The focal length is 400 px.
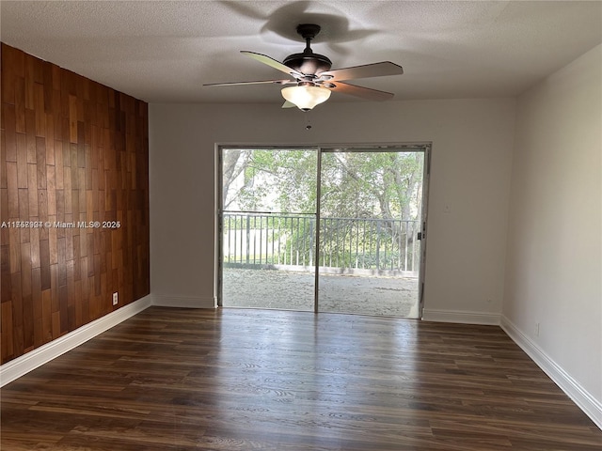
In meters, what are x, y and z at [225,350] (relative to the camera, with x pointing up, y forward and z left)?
(-1.09, 3.43, 0.66)

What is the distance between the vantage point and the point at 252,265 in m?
4.80

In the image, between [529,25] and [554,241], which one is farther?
[554,241]

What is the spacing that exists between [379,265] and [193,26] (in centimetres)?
314

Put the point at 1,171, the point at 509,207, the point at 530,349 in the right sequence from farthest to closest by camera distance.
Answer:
1. the point at 509,207
2. the point at 530,349
3. the point at 1,171

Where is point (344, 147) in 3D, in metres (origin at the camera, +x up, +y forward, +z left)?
(0.87, 4.46, -0.49)

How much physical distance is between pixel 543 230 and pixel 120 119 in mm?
4107

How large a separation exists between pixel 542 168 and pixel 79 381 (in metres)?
4.03

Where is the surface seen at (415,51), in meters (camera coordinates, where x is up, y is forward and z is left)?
(1.21, 2.74, -0.79)

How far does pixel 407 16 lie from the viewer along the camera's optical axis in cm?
220

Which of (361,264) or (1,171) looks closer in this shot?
(1,171)

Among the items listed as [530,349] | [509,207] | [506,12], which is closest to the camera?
[506,12]

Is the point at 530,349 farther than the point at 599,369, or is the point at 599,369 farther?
the point at 530,349

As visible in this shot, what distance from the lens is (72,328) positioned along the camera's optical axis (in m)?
3.45

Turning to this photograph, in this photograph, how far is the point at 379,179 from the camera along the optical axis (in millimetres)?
4441

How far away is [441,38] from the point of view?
251 centimetres

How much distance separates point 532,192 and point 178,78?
3324mm

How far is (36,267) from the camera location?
9.80 feet

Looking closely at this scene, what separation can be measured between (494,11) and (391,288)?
309 centimetres

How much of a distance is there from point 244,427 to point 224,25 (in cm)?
238

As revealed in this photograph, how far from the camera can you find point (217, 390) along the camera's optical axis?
274 cm

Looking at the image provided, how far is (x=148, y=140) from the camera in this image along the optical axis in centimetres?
462

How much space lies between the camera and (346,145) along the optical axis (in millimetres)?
4418
